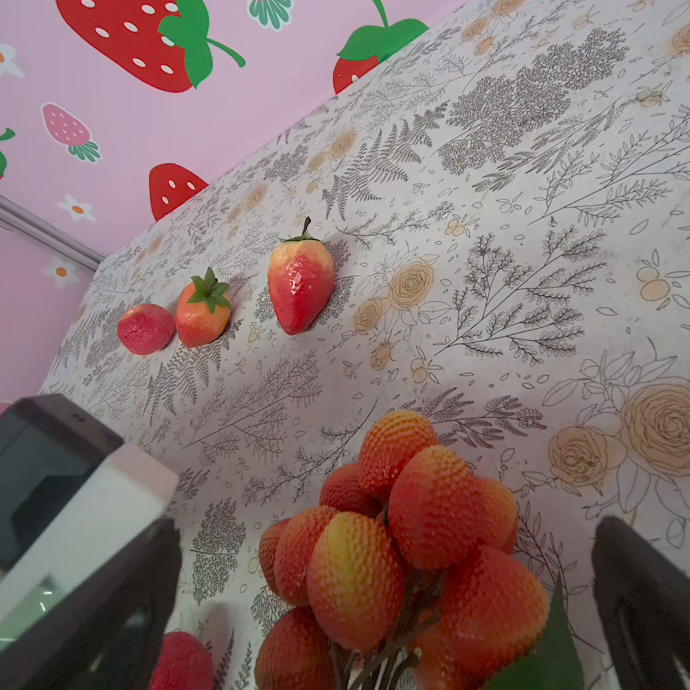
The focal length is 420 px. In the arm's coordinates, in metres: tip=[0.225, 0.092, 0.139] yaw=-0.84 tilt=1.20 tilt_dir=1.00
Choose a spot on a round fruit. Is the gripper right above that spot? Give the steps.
Round fruit: pixel (433, 497)
Spot straight below the gripper: (511, 577)
Offset right in the picture ≈ -0.014 m
Offset up in the picture ≈ 0.022 m
Picture right, in the arm's axes = (cos(yaw), sin(yaw)) = (cos(-0.84), sin(-0.84)) = (0.667, -0.745)
Picture up, in the arm's axes = (-sin(yaw), cos(yaw)) = (0.745, 0.667)
Move = offset right × picture right + offset up × picture up = -0.014 × (0.667, -0.745) + 0.022 × (0.745, 0.667) = (0.007, 0.025) m
New position = tip + move = (0.225, 0.092) + (0.007, 0.025) = (0.232, 0.117) m
Length of the move = √(0.007² + 0.025²) = 0.026 m
Lined up (within 0.02 m)? 0.026 ≥ 0.02, so no
